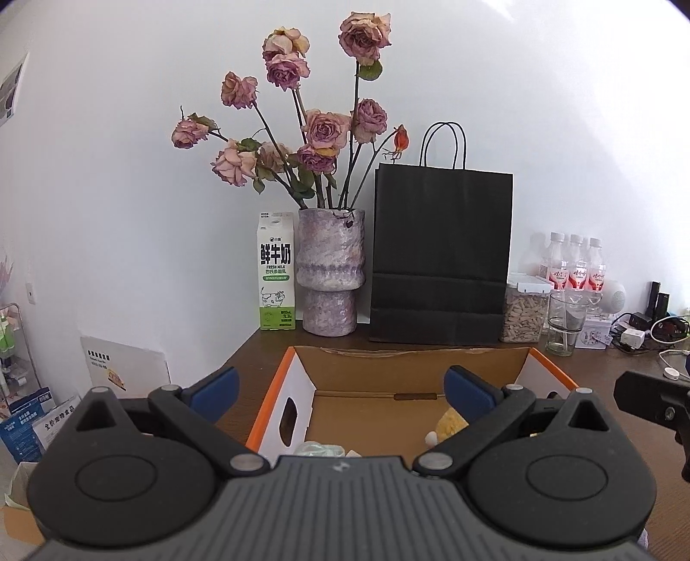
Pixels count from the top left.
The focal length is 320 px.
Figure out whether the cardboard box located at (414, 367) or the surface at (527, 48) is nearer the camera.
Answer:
cardboard box located at (414, 367)
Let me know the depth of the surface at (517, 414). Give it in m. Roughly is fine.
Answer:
0.08
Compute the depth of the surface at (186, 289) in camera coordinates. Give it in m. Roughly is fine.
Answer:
0.76
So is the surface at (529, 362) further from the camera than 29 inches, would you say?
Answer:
No
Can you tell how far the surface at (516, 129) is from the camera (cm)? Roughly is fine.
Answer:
57
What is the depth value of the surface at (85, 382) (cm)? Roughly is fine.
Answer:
92
